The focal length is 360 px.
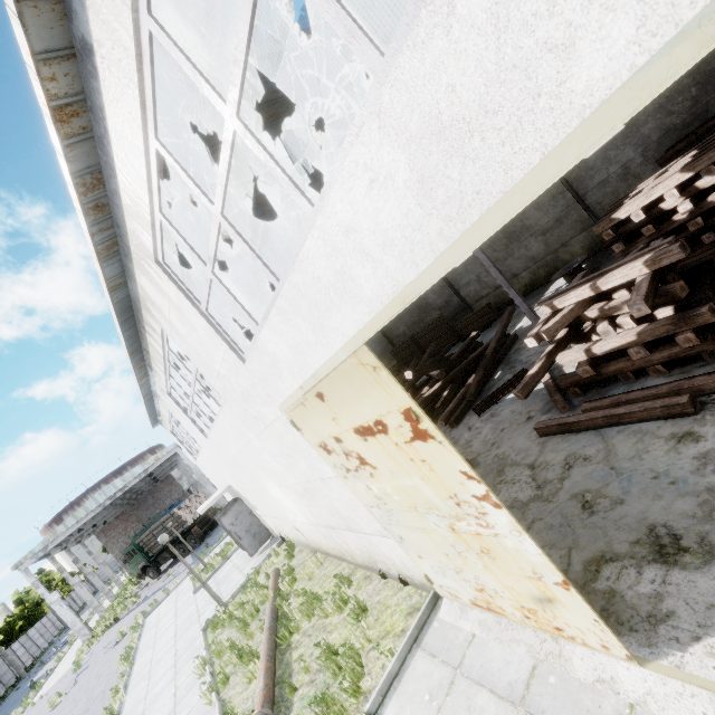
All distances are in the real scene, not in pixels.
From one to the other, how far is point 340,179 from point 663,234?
10.9 m

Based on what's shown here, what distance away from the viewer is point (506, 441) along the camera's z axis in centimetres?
818

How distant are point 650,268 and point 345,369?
5.83m

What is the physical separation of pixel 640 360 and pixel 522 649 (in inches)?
201

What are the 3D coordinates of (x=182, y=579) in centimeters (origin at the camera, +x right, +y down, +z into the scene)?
(-1076, 1365, 2200)

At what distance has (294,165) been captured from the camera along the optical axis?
29.0 ft

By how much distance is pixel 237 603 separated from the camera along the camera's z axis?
11.5 metres

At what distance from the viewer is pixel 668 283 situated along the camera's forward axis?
587cm

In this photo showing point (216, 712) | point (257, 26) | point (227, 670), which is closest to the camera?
point (257, 26)

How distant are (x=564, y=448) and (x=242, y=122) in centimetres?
694

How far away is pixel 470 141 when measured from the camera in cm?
171

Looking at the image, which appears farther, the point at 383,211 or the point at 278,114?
the point at 278,114

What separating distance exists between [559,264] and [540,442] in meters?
13.4

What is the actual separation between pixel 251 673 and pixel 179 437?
44.7ft

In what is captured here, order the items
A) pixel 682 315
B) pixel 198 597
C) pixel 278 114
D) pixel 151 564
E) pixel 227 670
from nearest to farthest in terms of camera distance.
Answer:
pixel 682 315 < pixel 278 114 < pixel 227 670 < pixel 198 597 < pixel 151 564

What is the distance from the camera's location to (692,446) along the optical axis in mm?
4730

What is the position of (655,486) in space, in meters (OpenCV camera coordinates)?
(3.85, 1.67, 4.62)

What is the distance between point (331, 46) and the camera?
6559 millimetres

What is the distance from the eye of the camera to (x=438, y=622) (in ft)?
17.8

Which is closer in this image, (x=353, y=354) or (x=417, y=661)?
(x=353, y=354)

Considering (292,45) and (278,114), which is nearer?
(292,45)

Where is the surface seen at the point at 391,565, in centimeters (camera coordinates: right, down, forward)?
(63, 387, 664)

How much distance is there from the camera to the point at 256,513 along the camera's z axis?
1516cm
